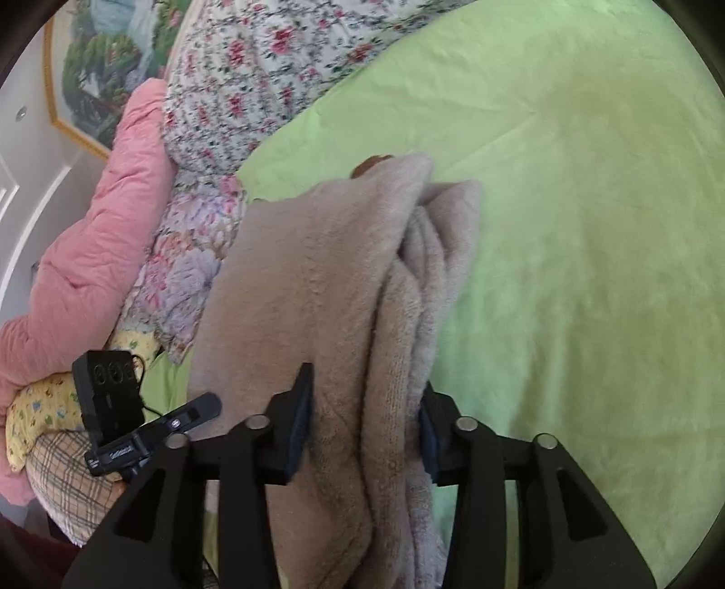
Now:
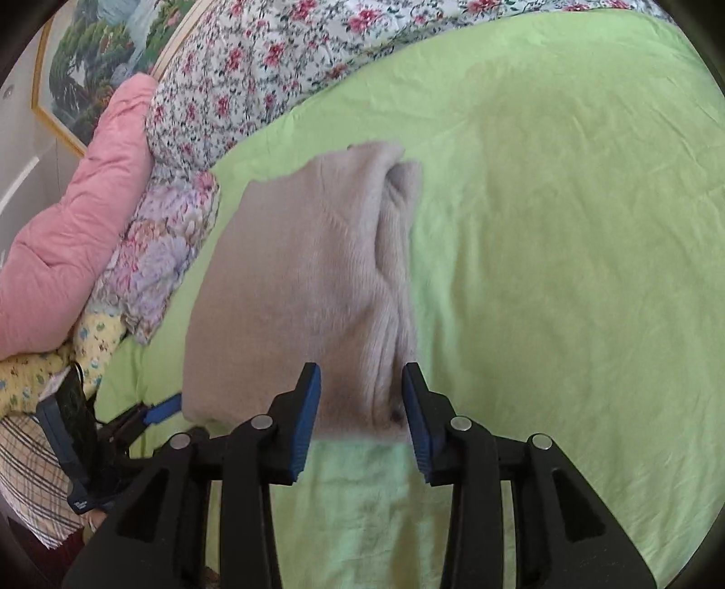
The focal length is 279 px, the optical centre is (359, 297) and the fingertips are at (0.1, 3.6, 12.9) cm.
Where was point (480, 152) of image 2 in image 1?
[568, 164]
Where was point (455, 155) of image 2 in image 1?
[530, 169]
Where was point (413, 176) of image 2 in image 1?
[468, 207]
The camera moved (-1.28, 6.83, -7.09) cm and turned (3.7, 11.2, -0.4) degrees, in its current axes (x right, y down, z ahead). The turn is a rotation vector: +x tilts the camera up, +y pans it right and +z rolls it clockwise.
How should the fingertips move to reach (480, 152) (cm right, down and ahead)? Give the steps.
Match in image 1: (568, 164)
Lens distortion: too large to triangulate
Depth by eye: about 21.5 cm
Right of the camera: about 11.3 cm
Down from the camera: about -13.5 cm
From the fingertips = (right, down, depth) - fingertips = (11.3, -13.5, 21.5) - (0.1, 3.6, 12.9) = (11.2, -17.1, 8.6) cm
Between the fingers? no
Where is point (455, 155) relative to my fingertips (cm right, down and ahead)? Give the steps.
Match in image 1: (530, 169)
Lens distortion: too large to triangulate
Depth by eye: about 23.6 cm
Right of the camera: about 9.4 cm
Down from the camera: about -13.9 cm
From the fingertips = (right, down, depth) - fingertips = (9.4, -13.9, 23.6) - (0.1, 3.6, 12.9) = (9.3, -17.5, 10.7) cm
Between the fingers? no
